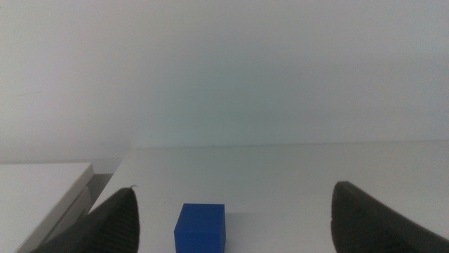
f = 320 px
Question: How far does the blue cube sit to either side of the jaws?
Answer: 2.9 cm left to line up with the blue cube.

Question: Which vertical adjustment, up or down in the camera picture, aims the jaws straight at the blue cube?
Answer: Move down in the image.

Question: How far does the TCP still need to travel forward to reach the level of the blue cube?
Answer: I'd say 17.0 cm.

